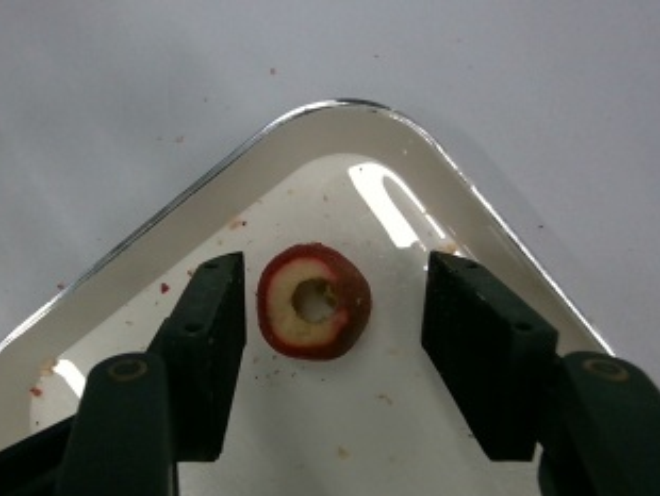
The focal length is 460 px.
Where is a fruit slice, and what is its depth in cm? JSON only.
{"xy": [314, 284], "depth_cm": 11.2}
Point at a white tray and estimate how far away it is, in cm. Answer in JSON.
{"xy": [350, 439], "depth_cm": 12.3}
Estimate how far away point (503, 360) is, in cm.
7.1
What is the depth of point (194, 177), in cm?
13.9
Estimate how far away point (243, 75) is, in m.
0.139
